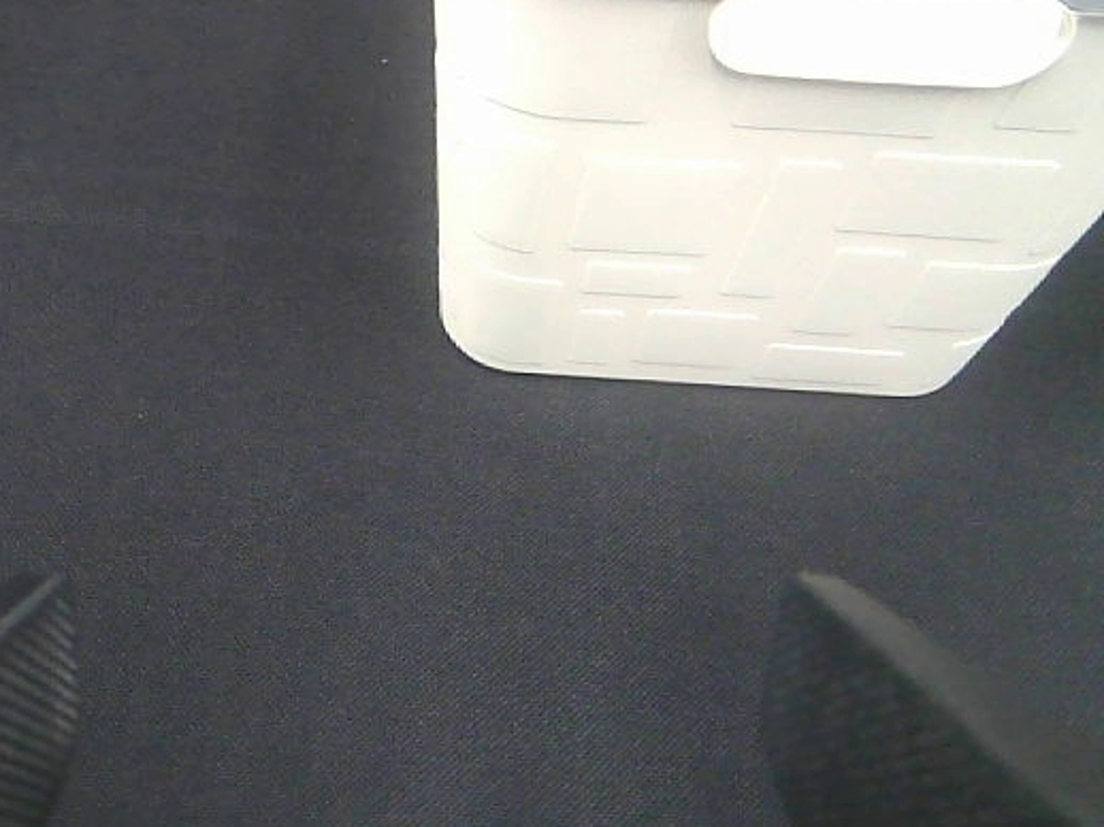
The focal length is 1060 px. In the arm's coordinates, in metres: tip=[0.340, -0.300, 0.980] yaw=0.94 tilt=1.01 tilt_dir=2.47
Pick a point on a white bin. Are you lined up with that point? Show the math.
White bin: at (744, 199)
Going straight down, the gripper lands: below the picture
Gap right in the picture: about 0.112 m
Gap up in the picture: about 0.193 m
Picture right, in the arm's axes = (cos(yaw), sin(yaw)) = (cos(0.94), sin(0.94)) = (0.590, 0.808)
Picture up, in the arm's axes = (-sin(yaw), cos(yaw)) = (-0.808, 0.590)
Move = gap right * picture right + gap up * picture up = 0.112 * (0.590, 0.808) + 0.193 * (-0.808, 0.590) = (-0.090, 0.204) m
Goal = tip + move = (0.340, -0.300) + (-0.090, 0.204) = (0.250, -0.096) m
Distance to move = sqrt((-0.090)^2 + 0.204^2) = 0.223 m
Lined up (within 0.02 m)? 0.223 >= 0.02, so no
